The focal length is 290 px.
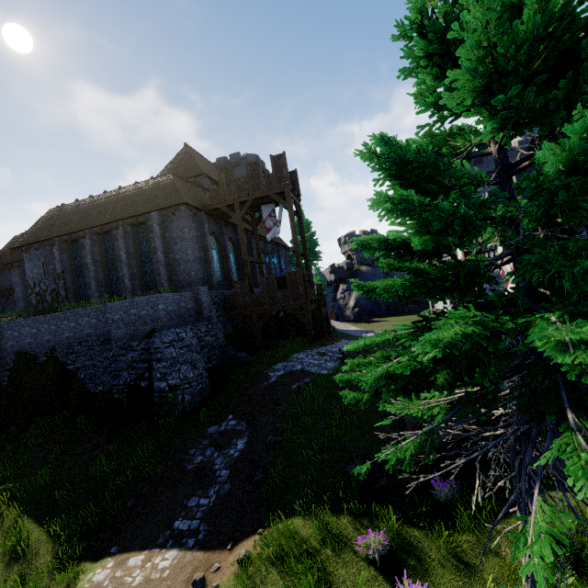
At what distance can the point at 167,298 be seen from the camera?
15750mm

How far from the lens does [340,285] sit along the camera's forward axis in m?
59.8

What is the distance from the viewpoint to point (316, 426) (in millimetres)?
10336

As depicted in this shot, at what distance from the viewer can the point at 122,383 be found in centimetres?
1544

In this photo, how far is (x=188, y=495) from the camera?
369 inches

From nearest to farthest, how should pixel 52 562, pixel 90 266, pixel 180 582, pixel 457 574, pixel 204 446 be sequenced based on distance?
pixel 457 574 → pixel 180 582 → pixel 52 562 → pixel 204 446 → pixel 90 266

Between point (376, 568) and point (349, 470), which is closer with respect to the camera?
point (376, 568)

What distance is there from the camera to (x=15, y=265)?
2766 centimetres

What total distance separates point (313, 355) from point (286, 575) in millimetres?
11143

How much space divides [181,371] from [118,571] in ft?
24.9

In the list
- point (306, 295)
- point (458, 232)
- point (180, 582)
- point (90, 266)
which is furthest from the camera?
point (90, 266)

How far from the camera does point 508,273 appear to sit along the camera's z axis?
10.5ft

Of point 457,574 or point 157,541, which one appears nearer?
point 457,574

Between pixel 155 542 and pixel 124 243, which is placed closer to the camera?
pixel 155 542

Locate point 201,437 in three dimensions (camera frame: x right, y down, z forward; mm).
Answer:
(-3700, 5762, 11781)

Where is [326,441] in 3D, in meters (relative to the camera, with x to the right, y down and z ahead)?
(1.07, 4.82, 9.60)

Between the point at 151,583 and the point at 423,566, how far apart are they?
6270 millimetres

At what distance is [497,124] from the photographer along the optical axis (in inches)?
138

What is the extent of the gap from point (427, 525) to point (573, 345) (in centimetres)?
672

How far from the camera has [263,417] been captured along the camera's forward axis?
38.7 feet

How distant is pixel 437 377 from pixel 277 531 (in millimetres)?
5811

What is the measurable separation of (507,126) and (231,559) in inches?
398

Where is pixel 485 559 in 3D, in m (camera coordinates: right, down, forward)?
(3.80, 5.26, 5.84)
